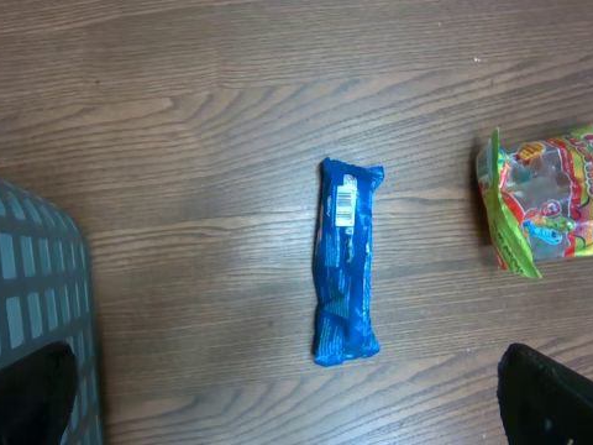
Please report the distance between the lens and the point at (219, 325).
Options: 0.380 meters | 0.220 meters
0.380 meters
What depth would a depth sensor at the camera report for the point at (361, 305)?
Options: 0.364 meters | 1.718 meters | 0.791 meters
0.364 meters
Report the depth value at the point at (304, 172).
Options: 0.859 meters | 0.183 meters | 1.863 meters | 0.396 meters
0.396 meters
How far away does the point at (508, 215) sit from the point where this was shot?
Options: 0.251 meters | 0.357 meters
0.357 meters
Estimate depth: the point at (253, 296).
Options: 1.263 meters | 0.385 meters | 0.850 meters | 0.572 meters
0.385 meters
